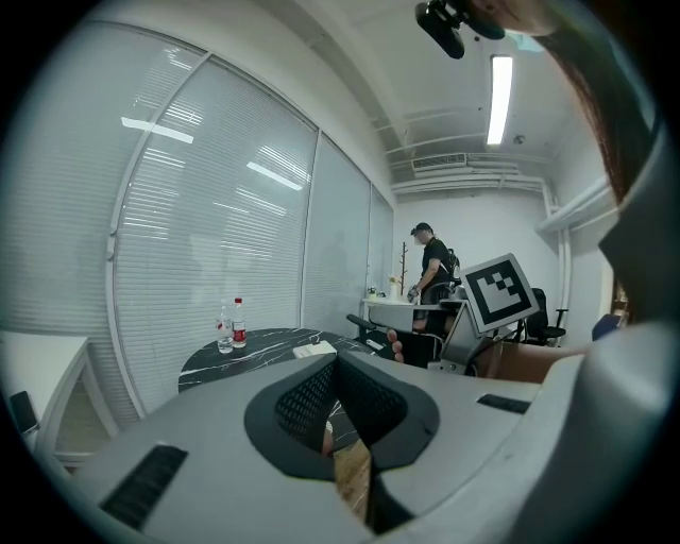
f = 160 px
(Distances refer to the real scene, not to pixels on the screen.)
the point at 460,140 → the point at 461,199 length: 1.04 m
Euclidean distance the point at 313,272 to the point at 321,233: 0.33 m
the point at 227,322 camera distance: 0.56 m
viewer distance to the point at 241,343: 0.62 m
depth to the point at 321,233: 1.28 m
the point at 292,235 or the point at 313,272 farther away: the point at 313,272
